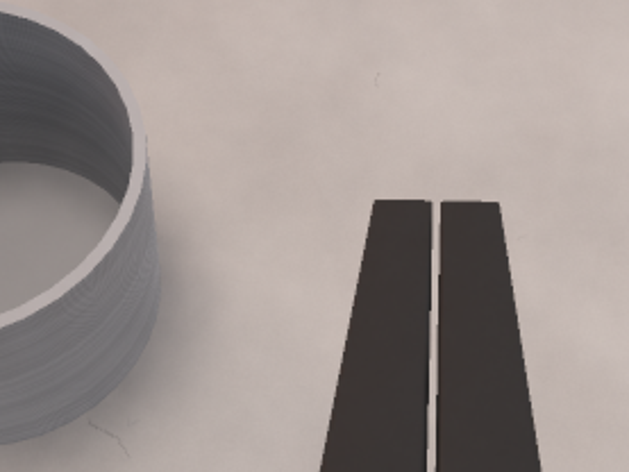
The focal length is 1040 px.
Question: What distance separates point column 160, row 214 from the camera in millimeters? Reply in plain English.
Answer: Looks like 343 millimeters.

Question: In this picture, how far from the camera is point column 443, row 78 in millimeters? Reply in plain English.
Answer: Somewhere near 374 millimeters.

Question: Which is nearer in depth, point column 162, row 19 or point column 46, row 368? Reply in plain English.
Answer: Point column 46, row 368.

